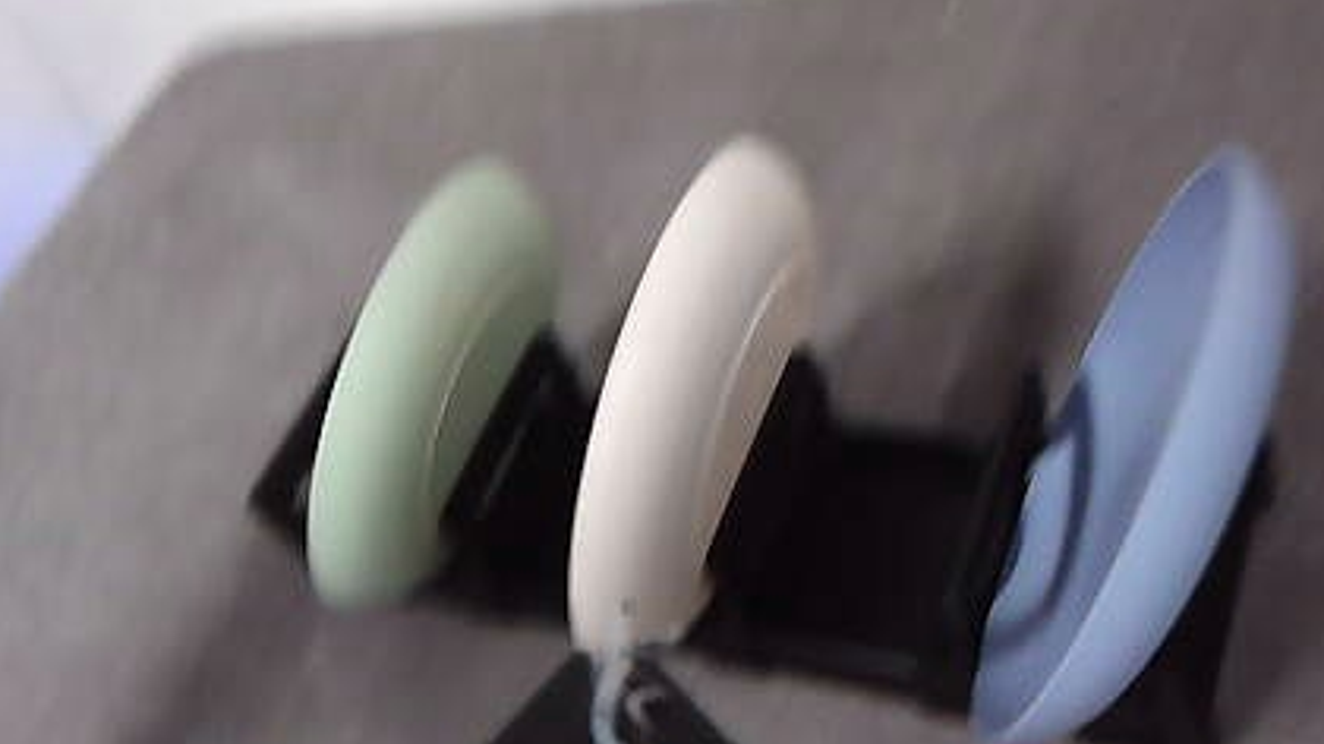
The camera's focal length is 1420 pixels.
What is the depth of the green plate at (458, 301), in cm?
55.9
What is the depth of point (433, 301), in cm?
51.3
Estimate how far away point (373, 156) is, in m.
0.926
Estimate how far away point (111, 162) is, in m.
1.075
